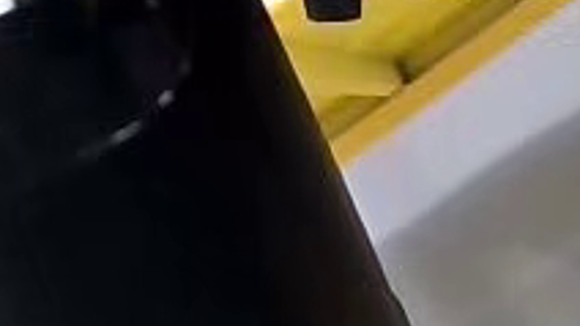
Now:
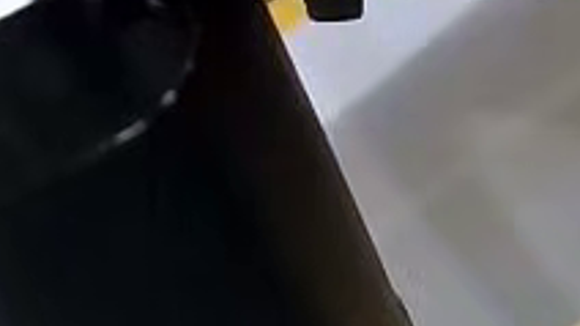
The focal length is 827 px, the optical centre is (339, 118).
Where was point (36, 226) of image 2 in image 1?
on the gripper
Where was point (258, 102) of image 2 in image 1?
on the gripper
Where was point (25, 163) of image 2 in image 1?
on the gripper
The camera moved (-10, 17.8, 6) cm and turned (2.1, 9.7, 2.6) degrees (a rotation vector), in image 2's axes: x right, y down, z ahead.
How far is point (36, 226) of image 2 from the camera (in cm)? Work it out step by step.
Same point in image 1: it moves with the camera, so can't triangulate
Depth ≈ 5.8 cm
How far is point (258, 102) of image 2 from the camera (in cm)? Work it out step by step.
Same point in image 1: it moves with the camera, so can't triangulate
Depth ≈ 6.2 cm
